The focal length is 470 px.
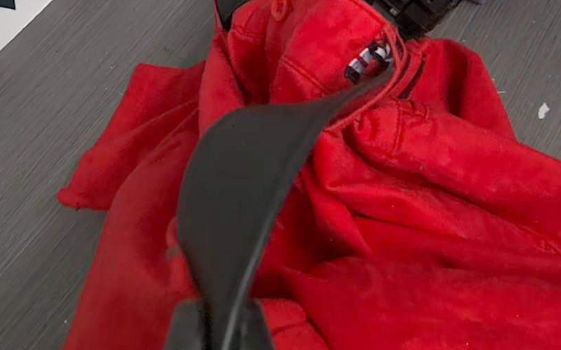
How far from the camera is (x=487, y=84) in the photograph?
0.32 m

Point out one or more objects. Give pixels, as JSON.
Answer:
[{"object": "black belt", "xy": [246, 188]}]

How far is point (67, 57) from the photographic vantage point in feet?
1.57

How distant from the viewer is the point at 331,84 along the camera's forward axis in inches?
9.61

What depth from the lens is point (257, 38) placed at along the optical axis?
27.5 cm

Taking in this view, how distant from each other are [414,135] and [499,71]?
0.20 meters

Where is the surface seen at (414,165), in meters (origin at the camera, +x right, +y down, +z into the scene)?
(0.064, -0.007, 0.247)

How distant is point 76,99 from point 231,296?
1.396ft

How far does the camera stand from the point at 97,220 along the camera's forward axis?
15.63 inches

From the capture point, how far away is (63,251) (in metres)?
0.39

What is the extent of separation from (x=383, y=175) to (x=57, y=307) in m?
0.28

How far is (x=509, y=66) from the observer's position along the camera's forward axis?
39.7 centimetres

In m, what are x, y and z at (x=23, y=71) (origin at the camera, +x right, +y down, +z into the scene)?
(-0.290, -0.107, 0.479)

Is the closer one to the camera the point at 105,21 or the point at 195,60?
the point at 195,60

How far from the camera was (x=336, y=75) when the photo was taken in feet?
0.80

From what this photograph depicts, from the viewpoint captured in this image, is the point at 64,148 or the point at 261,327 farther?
the point at 64,148

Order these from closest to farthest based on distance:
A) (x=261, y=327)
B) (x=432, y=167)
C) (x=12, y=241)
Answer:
(x=261, y=327)
(x=432, y=167)
(x=12, y=241)

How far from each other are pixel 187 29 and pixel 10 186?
226 millimetres
